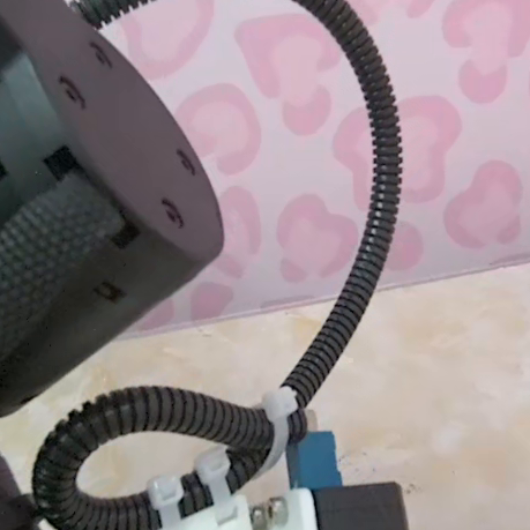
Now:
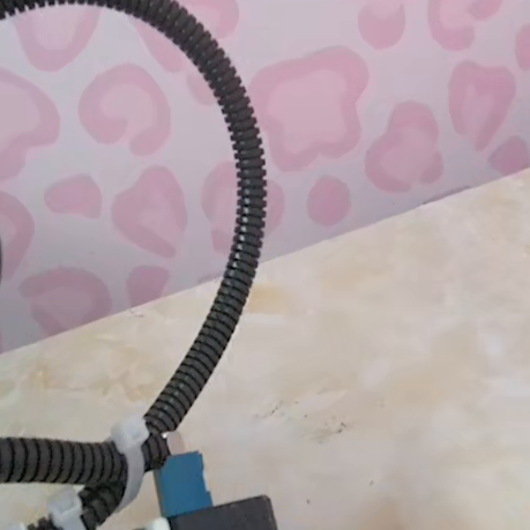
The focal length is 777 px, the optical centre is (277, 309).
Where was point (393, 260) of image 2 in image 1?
[469, 321]
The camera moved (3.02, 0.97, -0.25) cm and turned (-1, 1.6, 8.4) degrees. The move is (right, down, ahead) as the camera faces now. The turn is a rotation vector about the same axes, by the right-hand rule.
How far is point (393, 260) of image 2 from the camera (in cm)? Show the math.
Match in image 1: (469, 321)
Lens distortion: small
With the camera's turn undone = (469, 321) rotated by (1, -1.6, -8.4) degrees = (445, 281)
Shift in x = 445 - 393 = 52 px
Pixels from centre = 445 - 277 = 168 px
Depth = (focal length * move right - pixels from centre * move ahead) / shift = (777 * 3.02 - 168 * (-0.25)) / 52 = (2346.54 - (-42)) / 52 = 2388.54 / 52 = 45.9 cm
